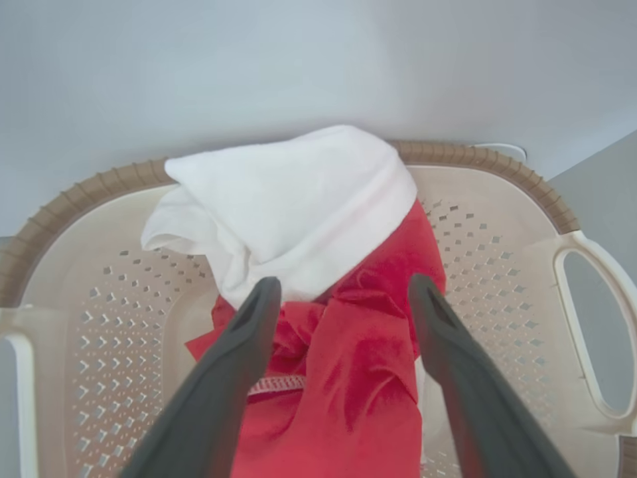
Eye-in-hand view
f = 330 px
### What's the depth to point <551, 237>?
That's 7.0 in.

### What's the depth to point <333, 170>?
That's 6.0 in.

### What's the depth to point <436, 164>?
That's 7.4 in.

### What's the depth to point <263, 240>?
That's 6.3 in.

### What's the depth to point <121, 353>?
That's 7.9 in.

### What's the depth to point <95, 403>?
That's 7.3 in.

